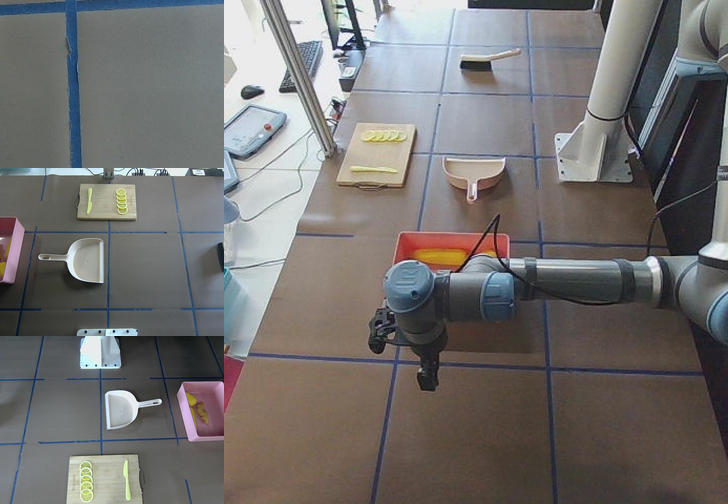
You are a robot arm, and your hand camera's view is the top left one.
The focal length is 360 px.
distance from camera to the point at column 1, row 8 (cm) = 33
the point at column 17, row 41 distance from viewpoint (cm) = 33
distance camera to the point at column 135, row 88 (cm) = 34
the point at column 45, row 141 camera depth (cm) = 34
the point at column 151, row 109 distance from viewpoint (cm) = 34
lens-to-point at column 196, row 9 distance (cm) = 34
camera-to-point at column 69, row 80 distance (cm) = 34
